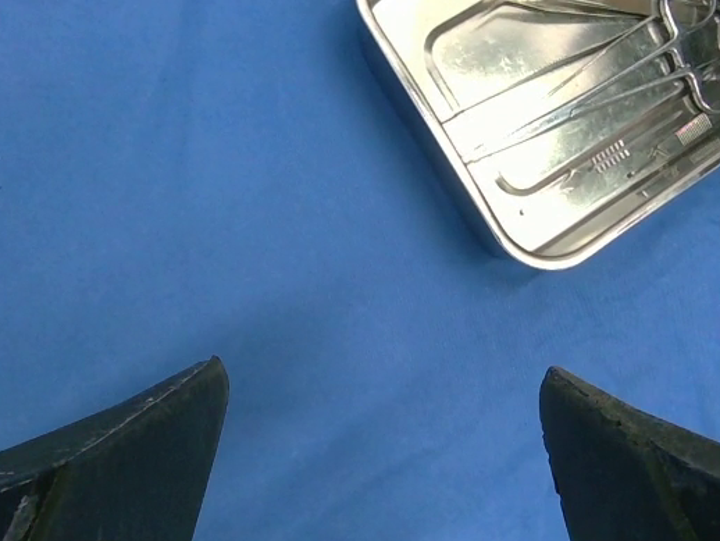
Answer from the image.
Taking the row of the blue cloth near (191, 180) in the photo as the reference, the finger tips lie below it.
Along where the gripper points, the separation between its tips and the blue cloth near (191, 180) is 11 cm.
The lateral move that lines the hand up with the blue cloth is 8 cm left.
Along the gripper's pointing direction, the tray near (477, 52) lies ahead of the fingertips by 19 cm.
